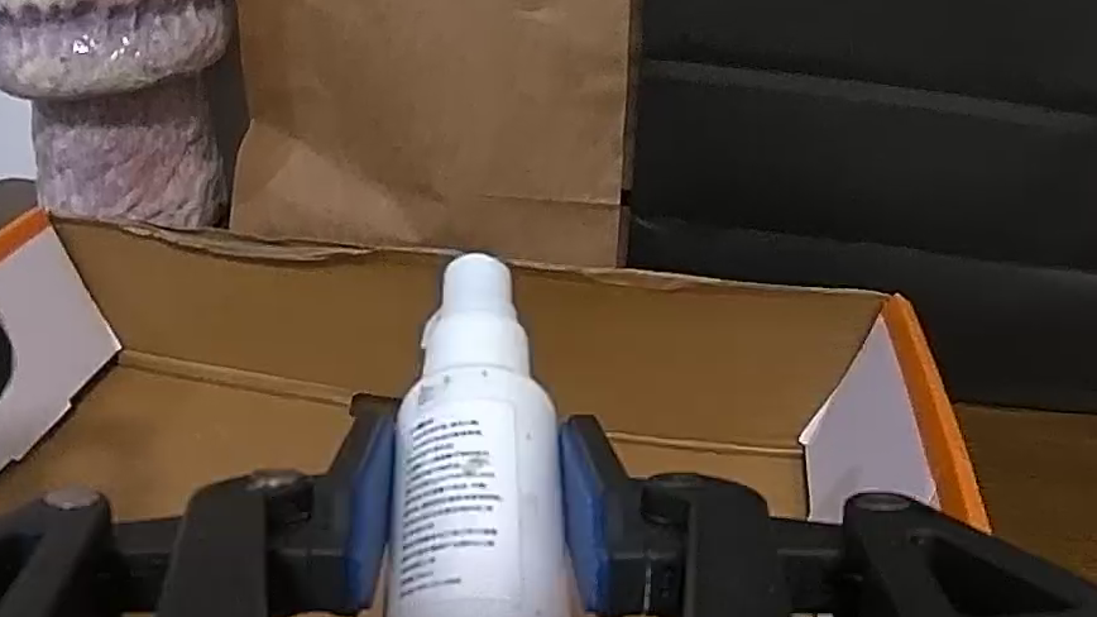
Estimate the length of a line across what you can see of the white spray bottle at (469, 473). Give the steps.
Real size ≈ 2.1 cm
Edges: (394, 473), (560, 473)
Size in pixels = 560 - 394 = 166 px
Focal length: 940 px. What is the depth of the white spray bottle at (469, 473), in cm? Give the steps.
Depth = focal length * real size / size in pixels = 940 * 2.1 / 166 = 11.9 cm
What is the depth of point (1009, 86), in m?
0.31
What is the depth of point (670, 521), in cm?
9.9
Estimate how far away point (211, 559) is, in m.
0.08
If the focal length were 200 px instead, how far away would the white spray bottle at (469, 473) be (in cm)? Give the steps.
Depth = focal length * real size / size in pixels = 200 * 2.1 / 166 = 2.5 cm
